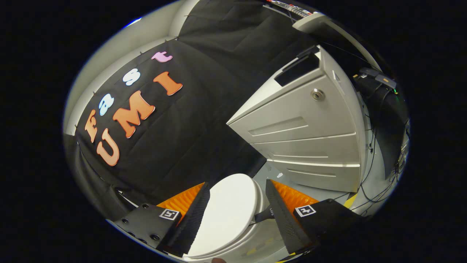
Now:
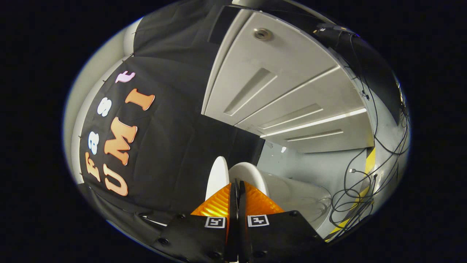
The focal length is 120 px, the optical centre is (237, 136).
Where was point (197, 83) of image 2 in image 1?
[226, 88]
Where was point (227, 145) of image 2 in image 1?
[231, 154]
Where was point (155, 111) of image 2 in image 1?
[177, 100]
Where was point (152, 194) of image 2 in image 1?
[140, 174]
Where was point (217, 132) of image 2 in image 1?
[226, 139]
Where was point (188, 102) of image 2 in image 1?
[212, 103]
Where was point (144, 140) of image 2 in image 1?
[156, 121]
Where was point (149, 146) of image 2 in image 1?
[158, 130]
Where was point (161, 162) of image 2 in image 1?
[163, 149]
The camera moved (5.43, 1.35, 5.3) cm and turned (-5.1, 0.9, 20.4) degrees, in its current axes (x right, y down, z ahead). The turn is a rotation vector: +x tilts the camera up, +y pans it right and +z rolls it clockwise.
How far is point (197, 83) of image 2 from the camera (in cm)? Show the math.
Match in image 1: (226, 88)
Lens distortion: too large to triangulate
Depth by eye ≈ 95.6 cm
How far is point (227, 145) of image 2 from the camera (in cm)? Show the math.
Match in image 1: (231, 154)
Lens distortion: small
Without the rotation = (231, 154) rotated by (5.1, -0.9, -20.4) degrees = (234, 145)
Shift in x = 234 - 227 = 7 px, too small to triangulate
Depth by eye ≈ 107.1 cm
